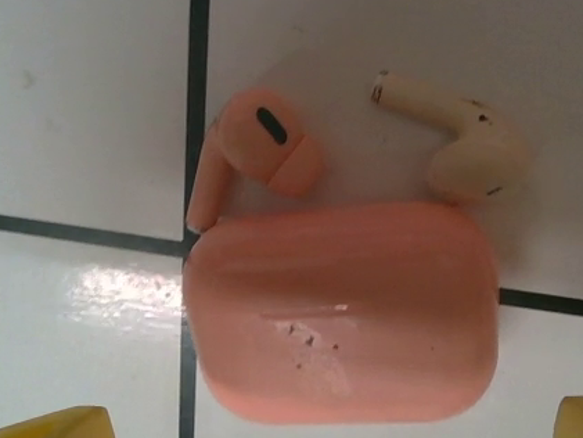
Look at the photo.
Operator: Please identify whether the salmon-pink charging case located at 342,313 or the pink earbud is farther from the gripper's fingertips.
Robot: pink earbud
Operator: As pictured, are the gripper fingers to the left or the right of the paler cream bud?
Robot: left
Operator: Toward the salmon-pink charging case located at 342,313, does the paler cream bud need to move up or down in the image?
Robot: down
Operator: Would 1.2 cm of travel straight ahead put the fingertips short of the paler cream bud?
Robot: Yep
